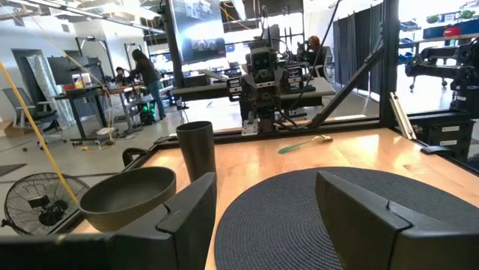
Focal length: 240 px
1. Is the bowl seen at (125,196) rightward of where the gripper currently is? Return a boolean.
False
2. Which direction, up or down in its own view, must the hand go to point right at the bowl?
Down.
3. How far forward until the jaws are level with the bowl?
28.5 cm.
